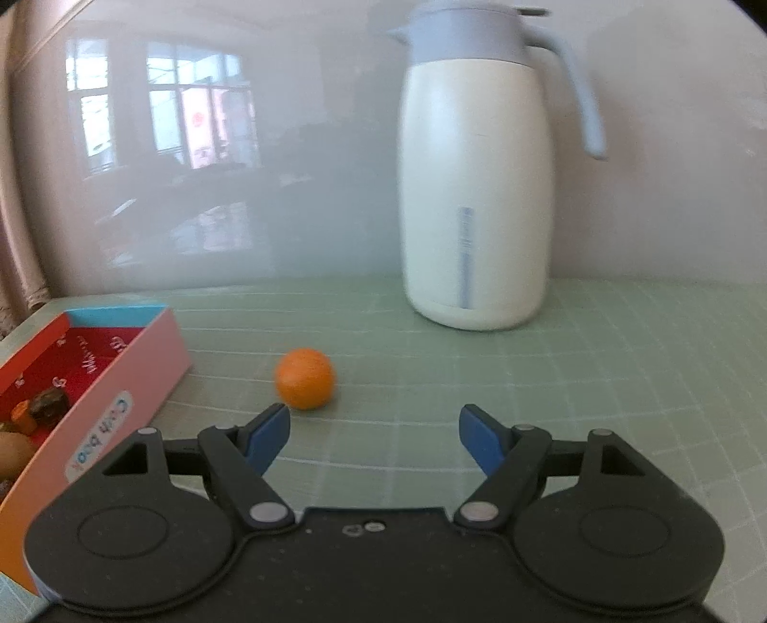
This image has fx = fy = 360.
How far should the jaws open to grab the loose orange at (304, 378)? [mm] 39 millimetres
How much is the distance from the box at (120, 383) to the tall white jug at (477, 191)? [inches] 10.8 inches
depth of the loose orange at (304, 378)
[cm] 21.2 centimetres
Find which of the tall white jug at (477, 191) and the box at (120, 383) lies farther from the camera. the tall white jug
